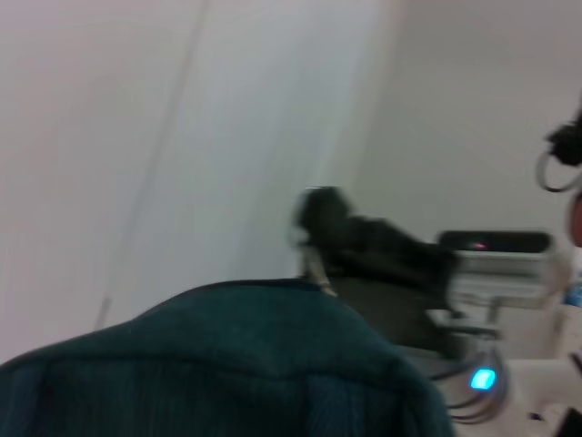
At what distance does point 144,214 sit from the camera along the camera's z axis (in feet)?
2.156

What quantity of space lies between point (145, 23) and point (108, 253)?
24.7cm

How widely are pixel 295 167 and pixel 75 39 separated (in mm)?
656

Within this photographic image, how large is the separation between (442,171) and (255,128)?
881mm

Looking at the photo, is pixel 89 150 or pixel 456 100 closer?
pixel 89 150

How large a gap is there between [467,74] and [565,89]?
0.273m

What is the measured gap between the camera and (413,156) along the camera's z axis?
5.329 ft

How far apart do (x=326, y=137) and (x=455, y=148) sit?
541 millimetres

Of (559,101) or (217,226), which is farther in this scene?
(559,101)

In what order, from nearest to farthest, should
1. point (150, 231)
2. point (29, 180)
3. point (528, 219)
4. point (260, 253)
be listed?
point (29, 180), point (150, 231), point (260, 253), point (528, 219)

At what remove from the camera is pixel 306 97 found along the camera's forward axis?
1065mm

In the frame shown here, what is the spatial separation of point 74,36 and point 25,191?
0.140 m

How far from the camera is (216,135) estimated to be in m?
0.771

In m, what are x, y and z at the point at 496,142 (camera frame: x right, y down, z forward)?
(0.608, -0.226, 1.607)

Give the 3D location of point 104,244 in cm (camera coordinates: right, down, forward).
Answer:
(-19.6, 2.5, 60.1)

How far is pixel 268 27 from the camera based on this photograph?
0.835m

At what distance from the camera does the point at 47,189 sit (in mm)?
504

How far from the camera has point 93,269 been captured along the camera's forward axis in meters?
0.596

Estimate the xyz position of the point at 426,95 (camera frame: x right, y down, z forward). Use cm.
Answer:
(41.7, -37.2, 164.6)

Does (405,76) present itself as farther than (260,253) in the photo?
Yes

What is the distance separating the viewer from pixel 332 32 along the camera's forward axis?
109.9 cm

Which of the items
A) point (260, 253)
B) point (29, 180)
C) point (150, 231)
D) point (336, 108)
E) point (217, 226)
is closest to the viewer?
point (29, 180)

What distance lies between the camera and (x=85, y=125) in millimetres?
526
